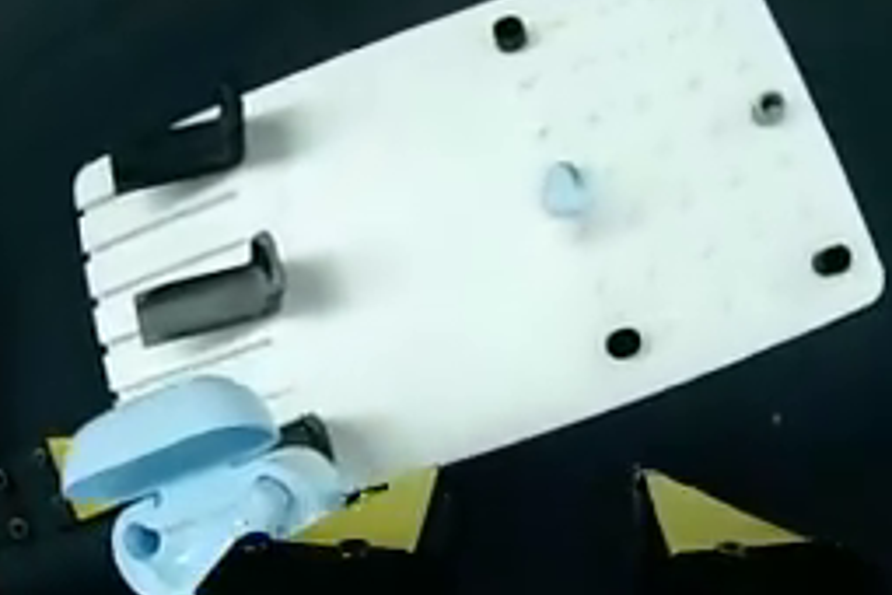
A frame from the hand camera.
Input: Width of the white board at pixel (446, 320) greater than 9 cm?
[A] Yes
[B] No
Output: [A] Yes
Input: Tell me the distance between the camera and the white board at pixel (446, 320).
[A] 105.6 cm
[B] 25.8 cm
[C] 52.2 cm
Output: [B] 25.8 cm
